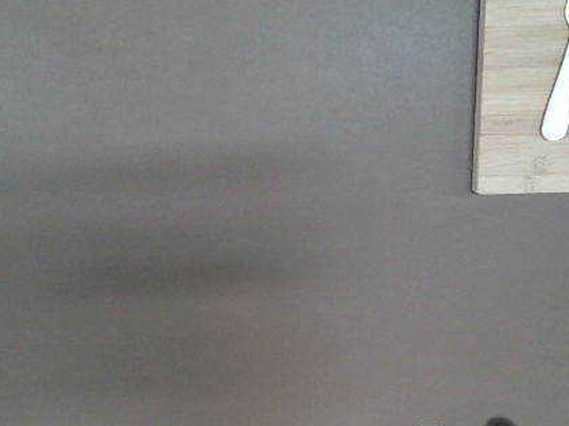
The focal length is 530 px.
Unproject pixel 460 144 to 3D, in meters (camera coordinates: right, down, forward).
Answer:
(0.166, -0.064, 0.497)

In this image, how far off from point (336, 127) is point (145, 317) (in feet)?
0.906

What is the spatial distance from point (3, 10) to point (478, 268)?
51.0cm

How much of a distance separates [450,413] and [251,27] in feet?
1.460

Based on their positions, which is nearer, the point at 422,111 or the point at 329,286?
the point at 422,111

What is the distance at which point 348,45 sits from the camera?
484 millimetres

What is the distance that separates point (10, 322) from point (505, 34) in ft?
1.858

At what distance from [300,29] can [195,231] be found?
0.215 meters

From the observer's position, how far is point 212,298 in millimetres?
543

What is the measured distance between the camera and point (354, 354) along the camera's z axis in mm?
549

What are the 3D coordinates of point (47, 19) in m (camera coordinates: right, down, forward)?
(-0.216, -0.175, 0.492)

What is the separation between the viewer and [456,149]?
19.62 inches

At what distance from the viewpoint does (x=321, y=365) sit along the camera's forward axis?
1.817 feet

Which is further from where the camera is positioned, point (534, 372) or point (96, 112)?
point (534, 372)

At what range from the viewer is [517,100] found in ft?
1.567

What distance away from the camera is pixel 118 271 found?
54.2 centimetres

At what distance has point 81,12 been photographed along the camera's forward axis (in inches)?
19.28

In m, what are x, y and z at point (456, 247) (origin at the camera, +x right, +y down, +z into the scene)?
(0.171, 0.035, 0.519)

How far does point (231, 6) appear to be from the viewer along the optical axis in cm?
48.2

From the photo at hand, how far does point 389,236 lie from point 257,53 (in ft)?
0.701

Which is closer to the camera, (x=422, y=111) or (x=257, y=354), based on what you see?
(x=422, y=111)
